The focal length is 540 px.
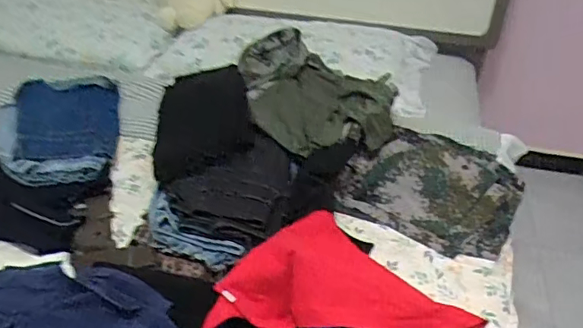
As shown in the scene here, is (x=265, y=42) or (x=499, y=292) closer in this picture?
(x=499, y=292)

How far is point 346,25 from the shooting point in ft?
5.245

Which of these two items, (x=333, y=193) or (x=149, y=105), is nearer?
(x=333, y=193)

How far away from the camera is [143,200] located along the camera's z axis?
1087mm

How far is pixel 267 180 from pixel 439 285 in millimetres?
366

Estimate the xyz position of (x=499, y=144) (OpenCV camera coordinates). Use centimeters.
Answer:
(47.1, -4.4, 122.9)

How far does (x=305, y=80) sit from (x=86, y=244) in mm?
636

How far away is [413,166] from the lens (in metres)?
1.144

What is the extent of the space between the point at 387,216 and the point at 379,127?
206mm

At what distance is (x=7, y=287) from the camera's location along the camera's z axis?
818mm

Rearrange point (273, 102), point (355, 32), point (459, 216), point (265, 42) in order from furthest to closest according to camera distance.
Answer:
point (355, 32)
point (265, 42)
point (273, 102)
point (459, 216)

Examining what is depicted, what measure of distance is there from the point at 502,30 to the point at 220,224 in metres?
1.228

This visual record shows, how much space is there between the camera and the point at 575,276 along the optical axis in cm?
154.3

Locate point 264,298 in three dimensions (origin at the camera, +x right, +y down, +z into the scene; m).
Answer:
(-0.040, 0.194, 0.782)

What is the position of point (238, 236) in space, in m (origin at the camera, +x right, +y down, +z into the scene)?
(-0.092, 0.126, 0.938)

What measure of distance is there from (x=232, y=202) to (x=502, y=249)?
20.00 inches

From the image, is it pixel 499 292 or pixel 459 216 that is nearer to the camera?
pixel 499 292

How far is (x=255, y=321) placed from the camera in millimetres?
771

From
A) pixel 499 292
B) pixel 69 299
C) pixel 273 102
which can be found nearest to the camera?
pixel 69 299

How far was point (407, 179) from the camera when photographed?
113.5 cm

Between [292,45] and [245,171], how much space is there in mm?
464

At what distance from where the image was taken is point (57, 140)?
1138 mm

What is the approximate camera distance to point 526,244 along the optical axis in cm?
158.3
